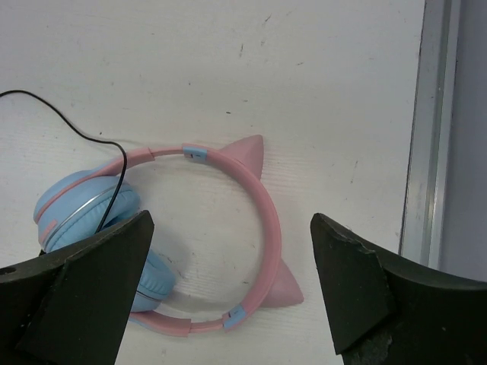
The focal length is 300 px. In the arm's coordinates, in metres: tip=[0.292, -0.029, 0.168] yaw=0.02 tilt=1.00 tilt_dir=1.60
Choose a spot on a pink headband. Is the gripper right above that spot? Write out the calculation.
Pink headband: at (262, 204)
Spot straight below the gripper: (240, 220)
Offset right in the image ~ 0.021 m
Offset up in the image ~ 0.016 m
Image right, in the arm's axes = (cos(yaw), sin(yaw)) = (cos(0.02), sin(0.02)) = (1.000, 0.020)
Image up, in the arm's axes = (-sin(yaw), cos(yaw)) = (-0.020, 1.000)
Move = offset right * image right + offset up * image up = 0.021 * (1.000, 0.020) + 0.016 * (-0.020, 1.000) = (0.021, 0.016) m
Goal = tip + move = (0.292, -0.029) + (0.021, 0.016) = (0.313, -0.013) m
Distance to move = sqrt(0.021**2 + 0.016**2) = 0.026 m
Lined up (within 0.02 m)? 0.026 >= 0.02, so no
